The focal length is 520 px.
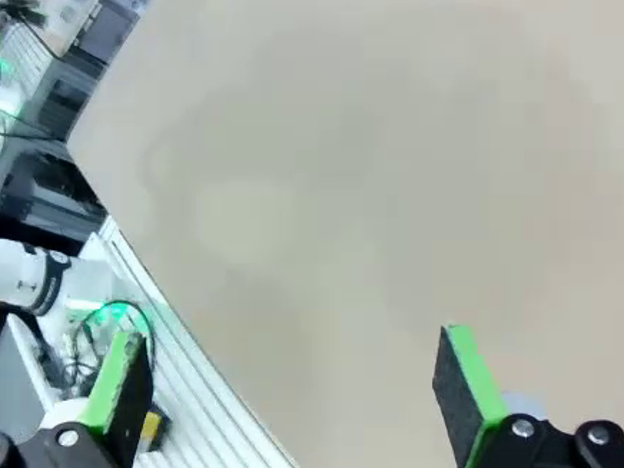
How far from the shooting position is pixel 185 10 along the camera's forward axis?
82.5 centimetres

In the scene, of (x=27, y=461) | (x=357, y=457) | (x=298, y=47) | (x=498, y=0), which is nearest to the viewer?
(x=27, y=461)

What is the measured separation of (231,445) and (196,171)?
39.6 cm

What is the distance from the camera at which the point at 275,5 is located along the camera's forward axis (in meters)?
0.68

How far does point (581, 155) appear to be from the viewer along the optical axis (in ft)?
1.30

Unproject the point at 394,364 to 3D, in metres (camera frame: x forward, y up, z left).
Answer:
(0.448, -0.116, -0.074)

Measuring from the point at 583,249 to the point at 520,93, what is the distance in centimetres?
15.8

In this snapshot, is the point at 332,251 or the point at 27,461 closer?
the point at 27,461

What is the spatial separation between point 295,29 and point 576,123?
0.39m

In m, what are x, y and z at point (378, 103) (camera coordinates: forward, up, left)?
(0.534, 0.137, -0.072)

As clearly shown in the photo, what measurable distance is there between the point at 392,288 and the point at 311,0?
40.4 centimetres

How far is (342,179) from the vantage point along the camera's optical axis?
53.5 centimetres

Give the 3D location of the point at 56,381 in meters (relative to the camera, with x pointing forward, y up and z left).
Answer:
(0.970, -0.319, 0.532)

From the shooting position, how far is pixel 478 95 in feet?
1.54

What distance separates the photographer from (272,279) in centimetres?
55.3

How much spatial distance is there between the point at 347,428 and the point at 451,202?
22.7 centimetres

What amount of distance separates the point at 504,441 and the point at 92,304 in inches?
37.00

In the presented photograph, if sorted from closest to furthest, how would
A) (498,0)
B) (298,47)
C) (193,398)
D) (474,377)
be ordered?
(474,377)
(498,0)
(298,47)
(193,398)

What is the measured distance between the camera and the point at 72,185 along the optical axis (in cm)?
221.9

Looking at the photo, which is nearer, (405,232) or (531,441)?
(531,441)

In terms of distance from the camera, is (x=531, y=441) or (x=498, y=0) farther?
(x=498, y=0)

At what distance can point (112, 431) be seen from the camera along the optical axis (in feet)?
0.34

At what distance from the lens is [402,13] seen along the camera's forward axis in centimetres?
54.7
